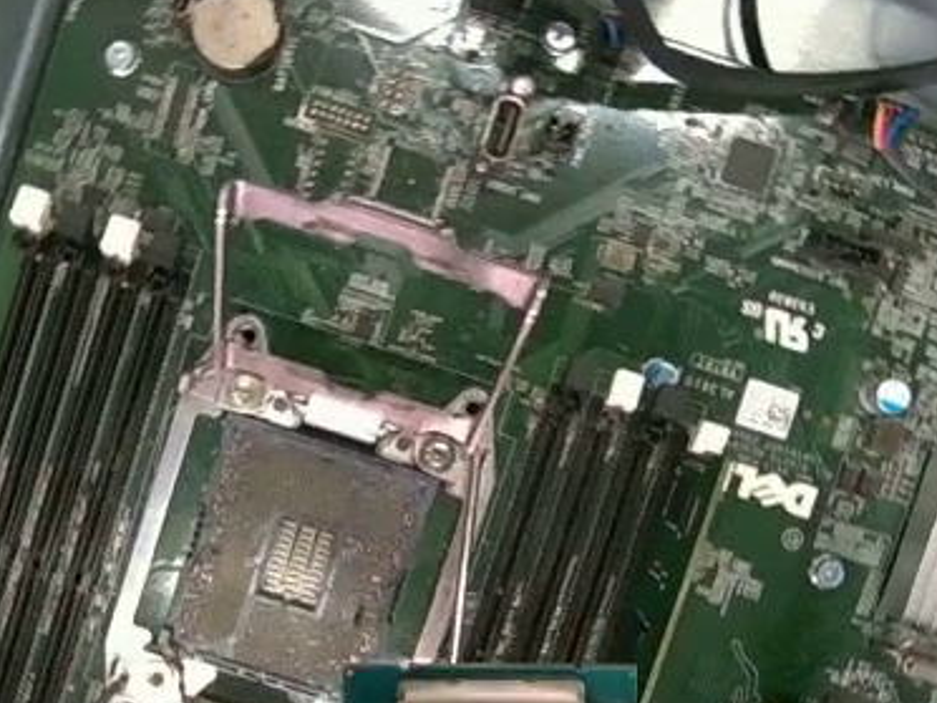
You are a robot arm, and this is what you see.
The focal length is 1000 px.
Side to side, the width of the socket is about 0.048 m.
The image puts the socket at a depth of 0.233 m.
The depth of the green motherboard is 0.240 m.
